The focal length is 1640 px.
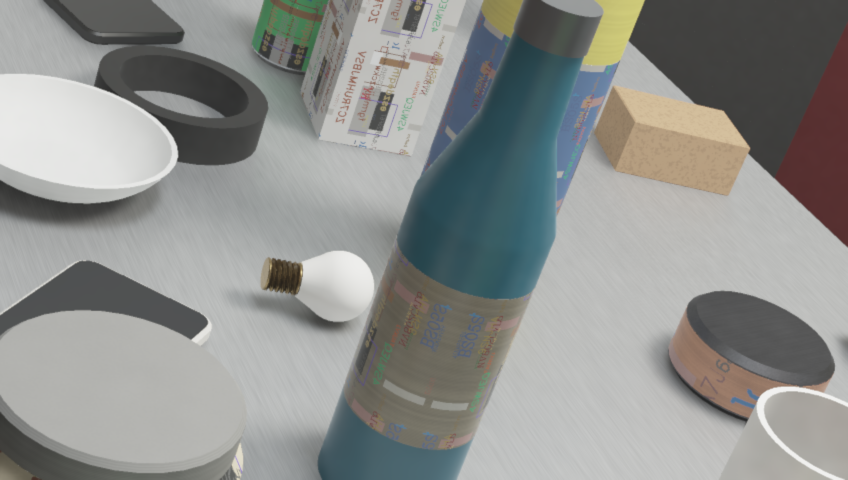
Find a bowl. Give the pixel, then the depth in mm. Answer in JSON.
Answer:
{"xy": [78, 141], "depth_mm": 887}

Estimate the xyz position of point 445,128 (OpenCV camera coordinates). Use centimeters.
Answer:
(1.1, -5.8, 84.8)

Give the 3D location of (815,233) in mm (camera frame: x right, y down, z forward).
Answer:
(267, -4, 1119)

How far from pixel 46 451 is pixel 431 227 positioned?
0.693 feet

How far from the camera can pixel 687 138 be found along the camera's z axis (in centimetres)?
109.7

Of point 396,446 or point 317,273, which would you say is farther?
point 317,273

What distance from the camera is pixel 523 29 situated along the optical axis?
611 millimetres

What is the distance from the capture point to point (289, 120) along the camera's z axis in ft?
3.31

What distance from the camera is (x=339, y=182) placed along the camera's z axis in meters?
0.95

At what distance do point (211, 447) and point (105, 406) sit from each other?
0.112 ft

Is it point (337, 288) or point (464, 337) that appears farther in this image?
point (337, 288)

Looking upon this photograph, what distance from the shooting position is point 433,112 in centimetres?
109.1

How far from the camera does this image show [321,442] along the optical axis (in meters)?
0.73

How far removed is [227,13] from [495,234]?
546 millimetres

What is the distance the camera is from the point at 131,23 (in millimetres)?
1039

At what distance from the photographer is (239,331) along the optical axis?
2.569 ft

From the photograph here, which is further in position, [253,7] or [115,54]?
[253,7]

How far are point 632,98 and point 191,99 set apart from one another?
1.020 feet
